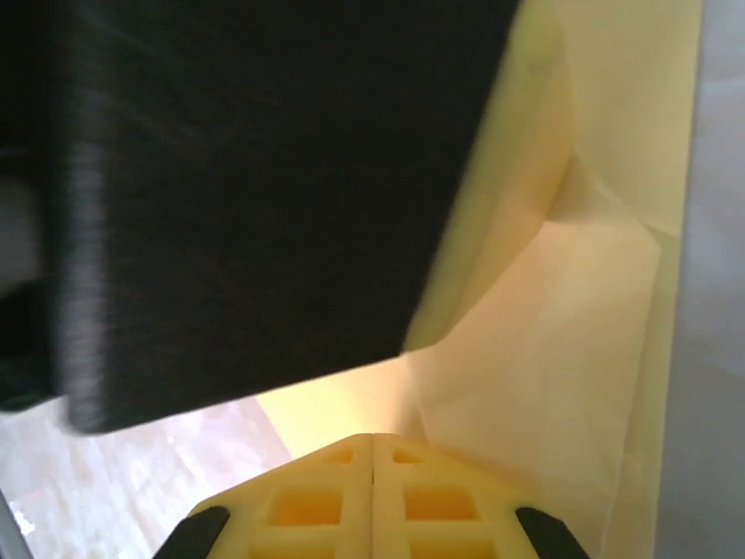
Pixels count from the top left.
What is the depth value of the paper at x=559, y=351? (in cm) Digits only. -> 7.8
What is the two-direction offset between the gripper axis and the paper at x=559, y=351? (in cm) Digits only. Count right and up as positive. -> 3.1, 2.8
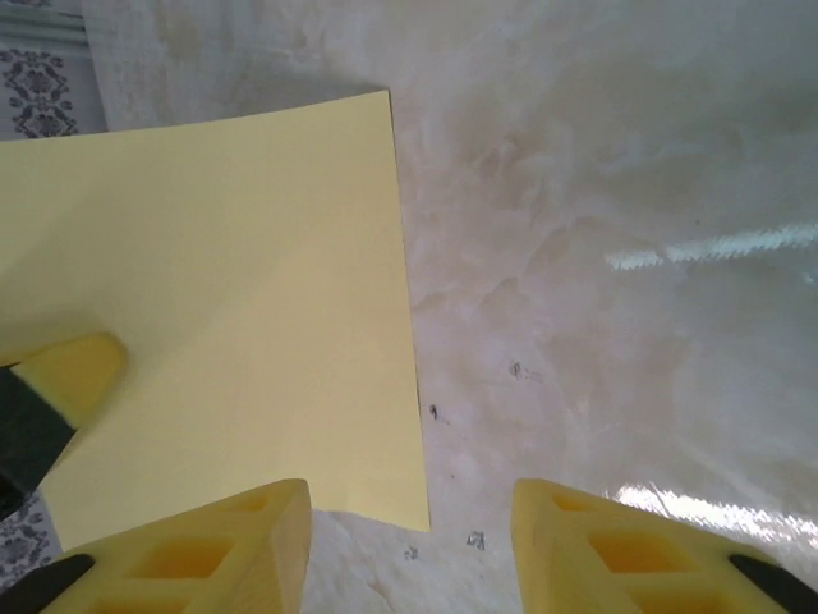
What is the depth value of the sheet at x=230, y=294? (in cm) Digits only. -> 22.6
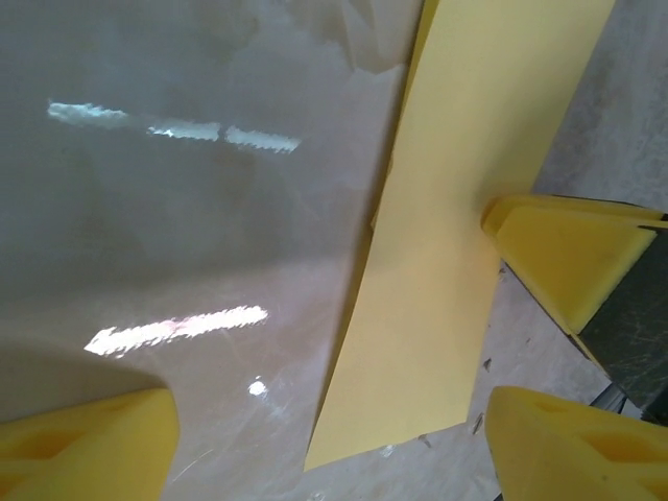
What is the depth value of the paper at x=450, y=209? (in cm) Digits only. -> 14.0
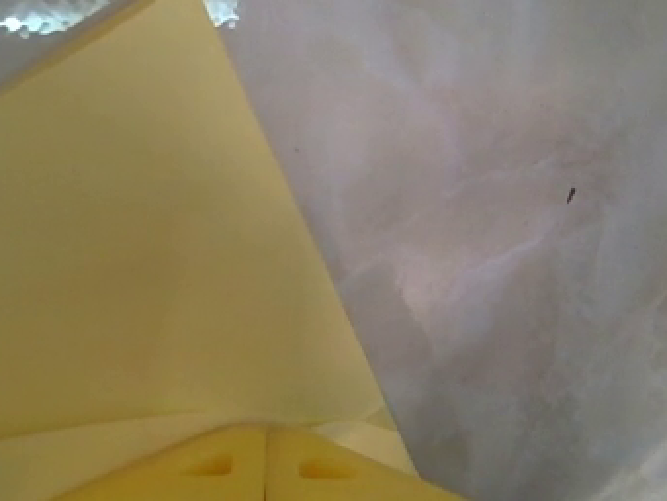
What is the depth value of the paper at x=40, y=278? (in cm) Digits only. -> 6.8
